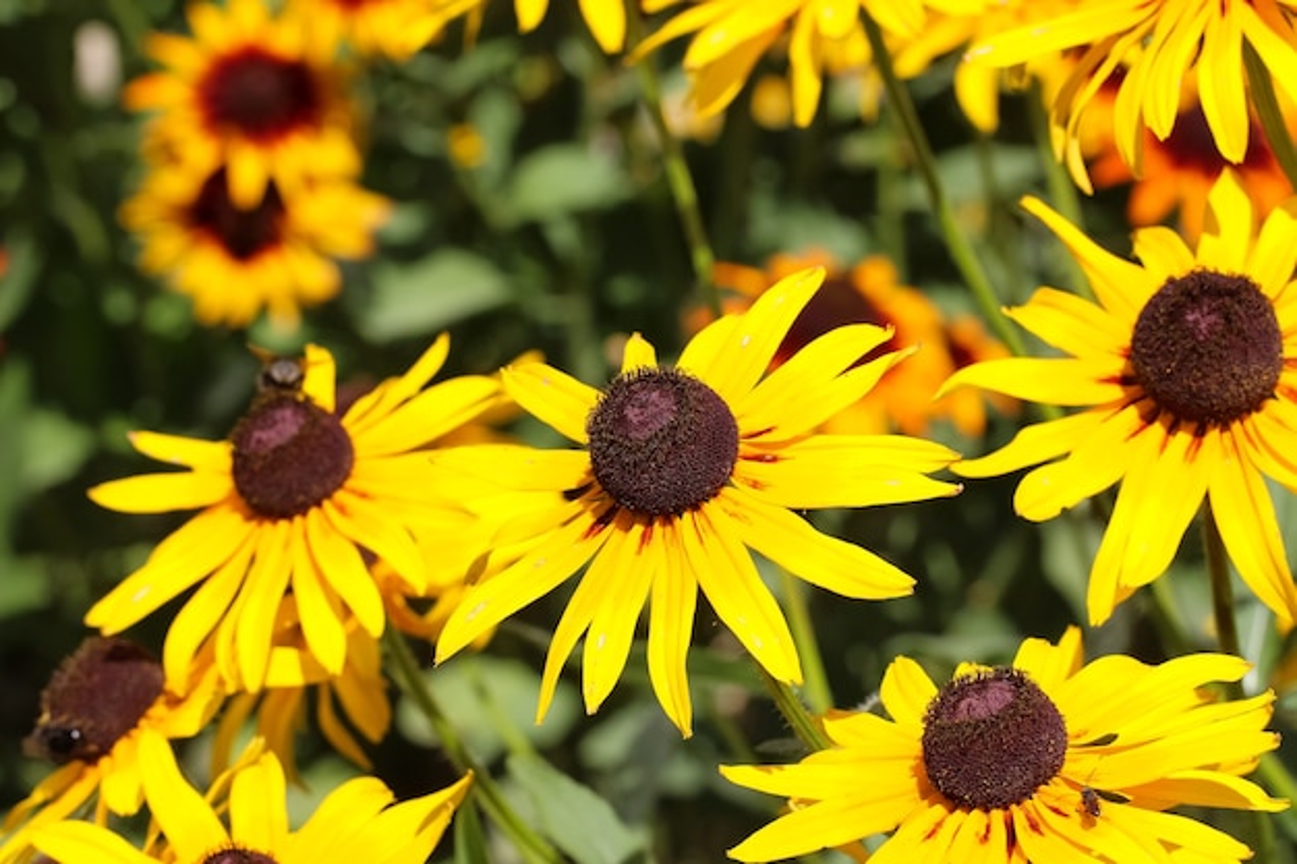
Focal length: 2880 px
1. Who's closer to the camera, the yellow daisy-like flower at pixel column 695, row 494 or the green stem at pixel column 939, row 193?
The yellow daisy-like flower
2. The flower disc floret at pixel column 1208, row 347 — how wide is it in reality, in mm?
19mm
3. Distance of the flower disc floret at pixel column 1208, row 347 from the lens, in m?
0.343m
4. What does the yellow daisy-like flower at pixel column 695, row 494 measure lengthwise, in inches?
2.6in
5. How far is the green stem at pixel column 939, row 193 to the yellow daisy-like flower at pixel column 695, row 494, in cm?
7.4cm
